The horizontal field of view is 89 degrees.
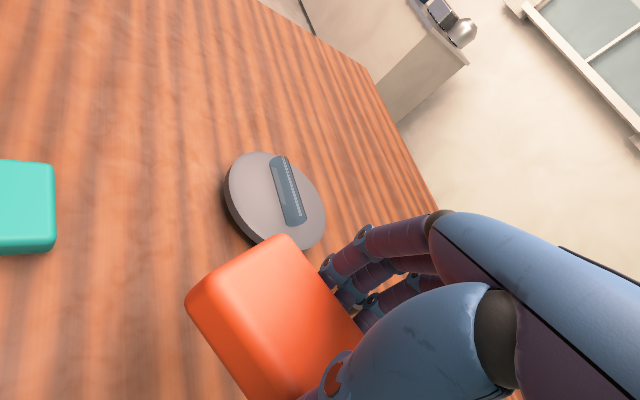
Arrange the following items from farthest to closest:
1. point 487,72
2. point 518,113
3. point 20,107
1. point 487,72
2. point 518,113
3. point 20,107

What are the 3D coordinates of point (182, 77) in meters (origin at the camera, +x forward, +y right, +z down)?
(0.566, -0.238, -0.212)

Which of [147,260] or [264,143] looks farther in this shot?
[264,143]

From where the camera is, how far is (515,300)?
2.96 inches

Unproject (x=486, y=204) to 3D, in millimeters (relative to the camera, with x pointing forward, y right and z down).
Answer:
(2719, 1381, 37)

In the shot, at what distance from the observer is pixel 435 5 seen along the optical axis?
8.590 ft

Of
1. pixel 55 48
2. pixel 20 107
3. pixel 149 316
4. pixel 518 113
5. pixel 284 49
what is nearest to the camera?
pixel 149 316

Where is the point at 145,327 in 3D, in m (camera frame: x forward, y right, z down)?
(0.332, -0.177, 0.129)

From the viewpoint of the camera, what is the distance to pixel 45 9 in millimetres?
457

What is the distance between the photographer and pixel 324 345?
159 mm

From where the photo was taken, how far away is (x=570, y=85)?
2392 mm

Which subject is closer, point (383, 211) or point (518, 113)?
point (383, 211)

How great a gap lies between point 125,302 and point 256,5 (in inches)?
34.90

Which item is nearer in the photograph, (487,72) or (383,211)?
(383,211)

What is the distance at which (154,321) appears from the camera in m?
0.340

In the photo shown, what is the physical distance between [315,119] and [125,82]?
42.1 centimetres

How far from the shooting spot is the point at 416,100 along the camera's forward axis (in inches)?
116.05

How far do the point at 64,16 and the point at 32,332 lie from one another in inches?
17.38

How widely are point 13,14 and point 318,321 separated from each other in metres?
0.556

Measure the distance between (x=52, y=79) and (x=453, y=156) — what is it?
300.2cm

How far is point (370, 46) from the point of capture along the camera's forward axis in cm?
270.9

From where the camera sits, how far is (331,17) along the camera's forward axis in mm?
3112

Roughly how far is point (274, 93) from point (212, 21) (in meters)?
0.208
